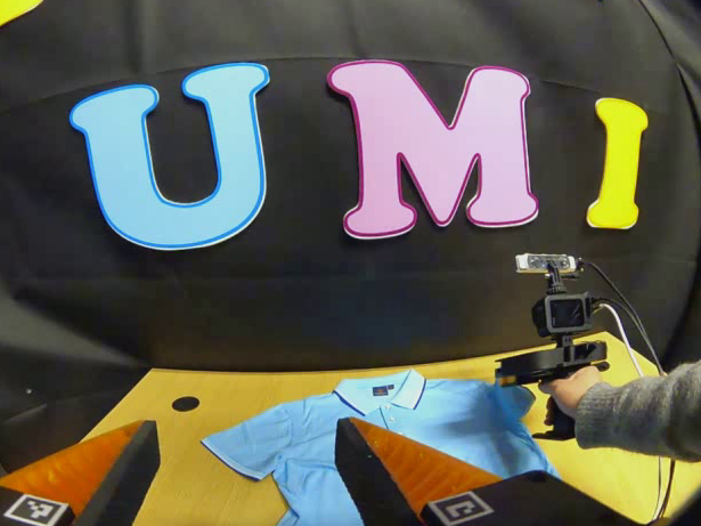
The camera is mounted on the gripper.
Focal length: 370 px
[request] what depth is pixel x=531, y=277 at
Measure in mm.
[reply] It's about 669 mm away.
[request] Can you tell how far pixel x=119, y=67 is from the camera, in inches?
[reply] About 16.3 in.
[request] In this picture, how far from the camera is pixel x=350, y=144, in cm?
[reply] It's 53.4 cm away.
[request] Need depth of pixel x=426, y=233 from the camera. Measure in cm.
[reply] Looks like 60.7 cm.
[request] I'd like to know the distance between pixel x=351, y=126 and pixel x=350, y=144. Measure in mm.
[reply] Roughly 32 mm in a straight line.
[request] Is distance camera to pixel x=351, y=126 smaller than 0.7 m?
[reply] yes
